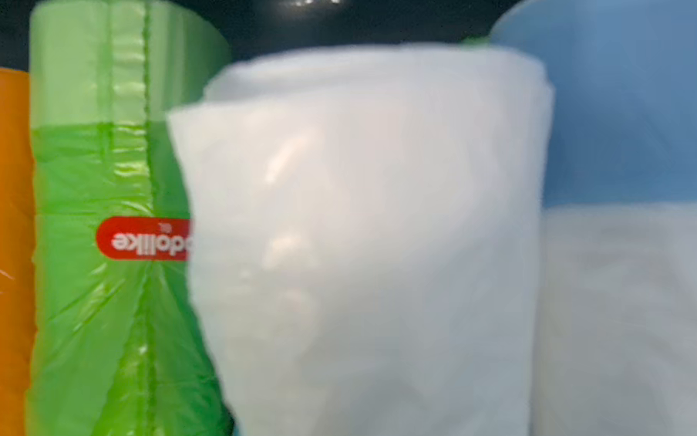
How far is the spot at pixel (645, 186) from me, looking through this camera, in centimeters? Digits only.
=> 6.9
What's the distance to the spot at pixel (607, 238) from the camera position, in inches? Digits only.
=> 2.8
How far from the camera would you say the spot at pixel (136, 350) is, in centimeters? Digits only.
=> 11.2
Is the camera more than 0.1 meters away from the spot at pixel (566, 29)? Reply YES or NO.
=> NO
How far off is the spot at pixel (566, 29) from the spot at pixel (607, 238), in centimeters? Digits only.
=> 2.8
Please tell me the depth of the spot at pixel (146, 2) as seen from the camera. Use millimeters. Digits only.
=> 123
